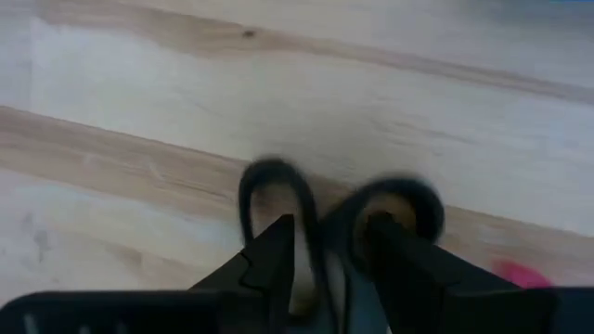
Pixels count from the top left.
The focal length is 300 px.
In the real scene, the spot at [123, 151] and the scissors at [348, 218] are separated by 9.6 centimetres, point to point.
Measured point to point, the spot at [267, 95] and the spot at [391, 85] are 4.4 centimetres apart.
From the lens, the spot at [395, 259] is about 7.9 centimetres away.
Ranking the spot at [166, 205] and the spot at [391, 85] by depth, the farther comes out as the spot at [166, 205].
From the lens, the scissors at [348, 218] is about 10.7 centimetres away.
